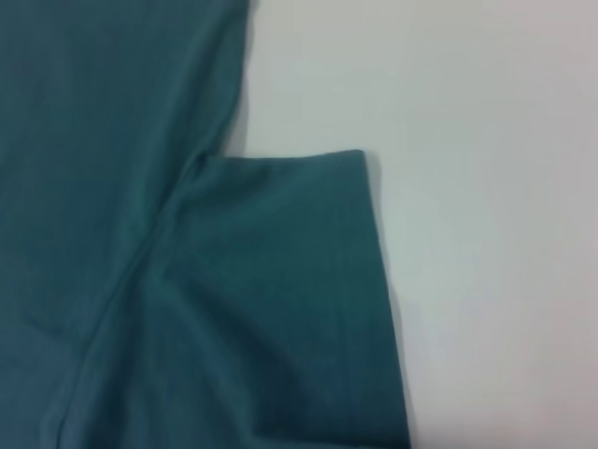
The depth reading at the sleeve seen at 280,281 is 268 mm.
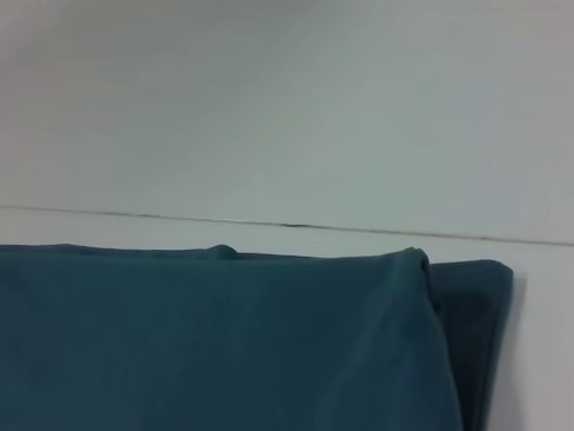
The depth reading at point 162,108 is 621 mm.
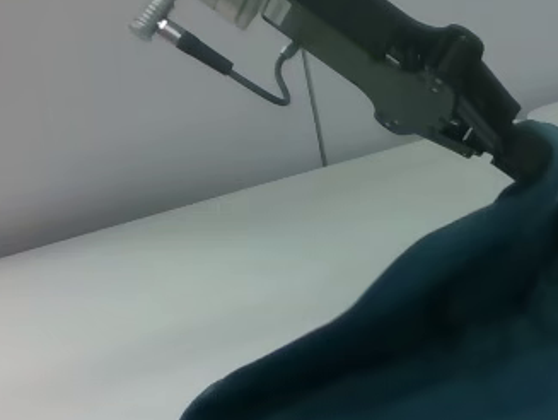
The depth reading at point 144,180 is 865 mm.
